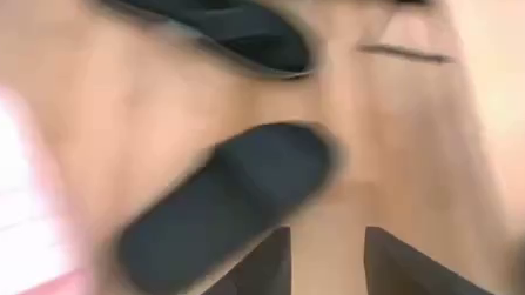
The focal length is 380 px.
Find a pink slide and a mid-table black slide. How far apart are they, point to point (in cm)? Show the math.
Pink slide: at (6, 275), depth ≈ 26.1 cm
Mid-table black slide: at (267, 167), depth ≈ 34.1 cm
Offset in the image plane ≈ 19.0 cm
Depth offset = 34.1 − 26.1 = 8.0 cm
Distance = √(offset in the image plane² + depth offset²) = √(19.0² + 8.0²) = 20.6 cm
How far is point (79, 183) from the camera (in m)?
0.347
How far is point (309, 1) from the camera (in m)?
0.531
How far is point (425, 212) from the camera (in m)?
0.426
